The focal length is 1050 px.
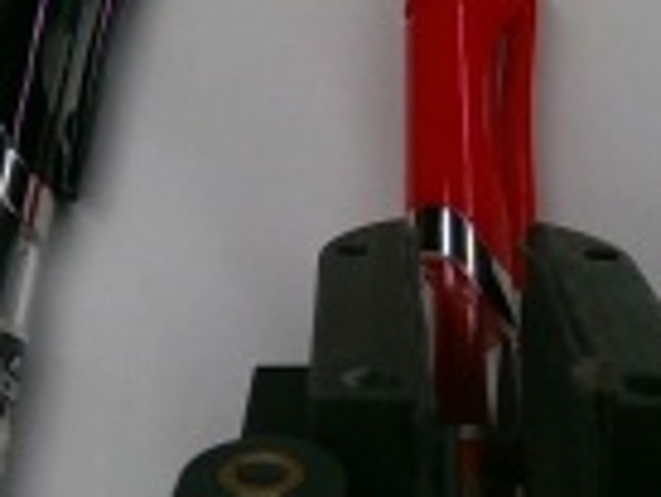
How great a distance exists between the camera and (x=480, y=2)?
10.4cm

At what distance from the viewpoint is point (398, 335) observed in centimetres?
7.8

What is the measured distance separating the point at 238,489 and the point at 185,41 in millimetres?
79

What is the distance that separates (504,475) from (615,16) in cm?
7.3

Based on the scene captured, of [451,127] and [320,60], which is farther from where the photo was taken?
[320,60]

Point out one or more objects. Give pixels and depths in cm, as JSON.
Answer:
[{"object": "black pen", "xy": [26, 137], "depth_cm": 11.9}, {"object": "red pen", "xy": [475, 45], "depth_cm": 10.0}]

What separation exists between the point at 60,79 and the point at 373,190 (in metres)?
0.039

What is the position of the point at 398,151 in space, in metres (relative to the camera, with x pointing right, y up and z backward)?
(0.008, 0.012, -0.126)

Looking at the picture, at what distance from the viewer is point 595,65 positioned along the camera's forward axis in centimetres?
13.1

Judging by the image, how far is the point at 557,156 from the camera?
0.126 m

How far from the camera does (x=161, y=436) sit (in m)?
0.113

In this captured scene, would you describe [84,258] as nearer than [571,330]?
No

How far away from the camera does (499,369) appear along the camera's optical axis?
0.089m

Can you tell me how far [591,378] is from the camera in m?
0.071

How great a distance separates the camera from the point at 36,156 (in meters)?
0.118

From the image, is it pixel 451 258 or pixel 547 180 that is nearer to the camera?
pixel 451 258

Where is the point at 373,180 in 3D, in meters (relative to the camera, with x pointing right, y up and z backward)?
(0.005, 0.008, -0.125)

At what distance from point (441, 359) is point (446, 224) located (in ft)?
0.041
